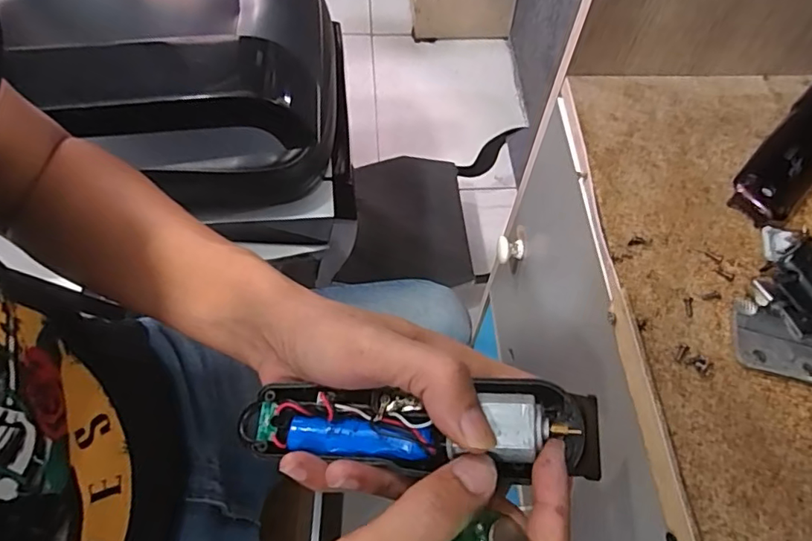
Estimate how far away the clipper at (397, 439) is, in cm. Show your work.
Endpoints: (240, 432), (599, 432)
True size ~ 16.4 cm
Apparent size = 599 - 240 = 359 px
Focal length ~ 540 px
Distance from the camera = focal length * true size / apparent size = 540 * 16.4 / 359 = 24.7 cm
